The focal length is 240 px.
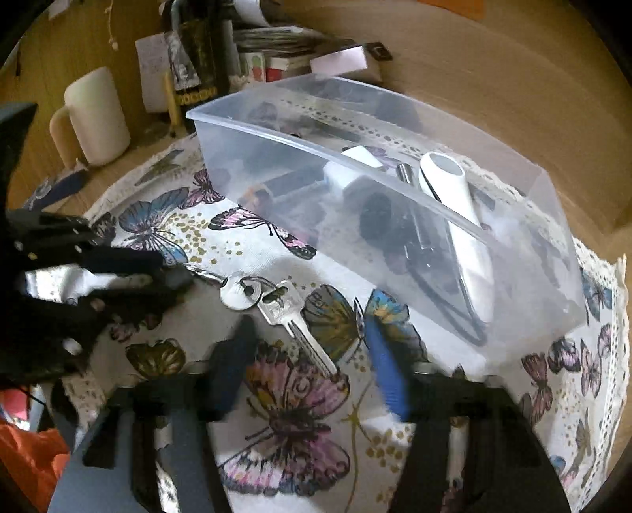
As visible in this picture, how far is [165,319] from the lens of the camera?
0.13 metres

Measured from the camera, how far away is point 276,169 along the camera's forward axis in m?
0.12

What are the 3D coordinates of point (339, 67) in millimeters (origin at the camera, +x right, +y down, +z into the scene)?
(34, -229, 220)

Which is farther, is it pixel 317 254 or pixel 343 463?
pixel 317 254

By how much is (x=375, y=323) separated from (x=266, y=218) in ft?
0.34

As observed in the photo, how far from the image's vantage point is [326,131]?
256 millimetres

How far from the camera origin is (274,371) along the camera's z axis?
115 millimetres

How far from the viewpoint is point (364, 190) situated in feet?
0.32

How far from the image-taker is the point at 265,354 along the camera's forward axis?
12.0 cm

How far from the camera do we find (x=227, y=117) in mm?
157

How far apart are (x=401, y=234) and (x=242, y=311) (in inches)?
3.69

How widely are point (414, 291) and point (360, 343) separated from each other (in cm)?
4.1

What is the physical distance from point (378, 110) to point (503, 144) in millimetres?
131

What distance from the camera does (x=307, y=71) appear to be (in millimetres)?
243

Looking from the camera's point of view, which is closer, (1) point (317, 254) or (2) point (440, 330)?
(2) point (440, 330)

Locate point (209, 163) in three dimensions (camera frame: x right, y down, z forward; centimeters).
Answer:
(-7.6, -7.4, 16.3)

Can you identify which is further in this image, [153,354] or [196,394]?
[153,354]
